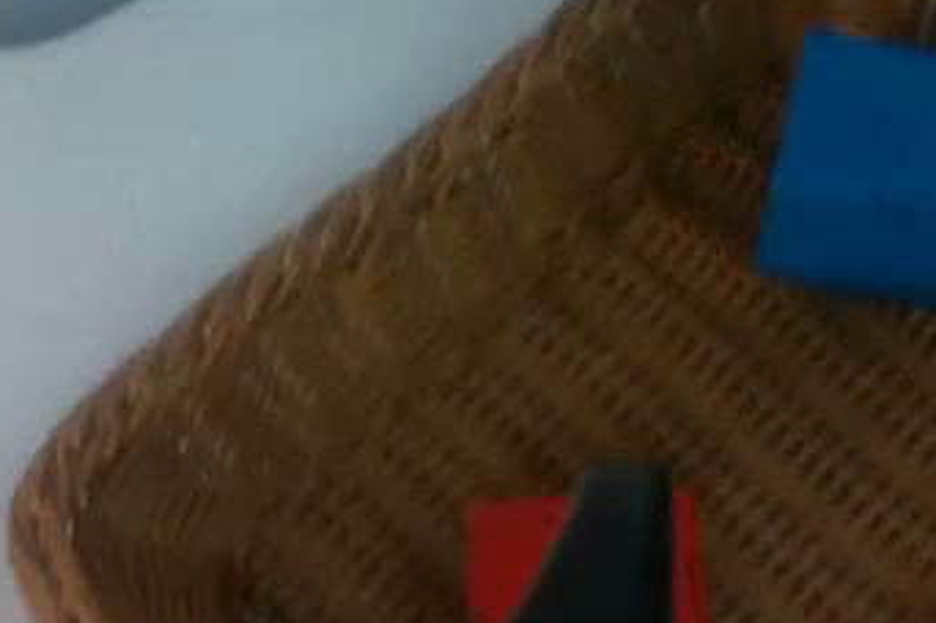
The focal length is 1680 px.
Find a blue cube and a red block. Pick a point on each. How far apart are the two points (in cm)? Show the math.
Blue cube: at (876, 190), depth ≈ 39.7 cm
Red block: at (509, 533), depth ≈ 35.8 cm
Difference in the image plane ≈ 11.0 cm
Depth difference = 39.7 − 35.8 = 3.9 cm
Total distance = √(difference in the image plane² + depth difference²) = √(11.0² + 3.9²) = 11.7 cm
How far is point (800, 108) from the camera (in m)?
0.408
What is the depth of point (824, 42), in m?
0.417
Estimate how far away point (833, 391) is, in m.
0.429
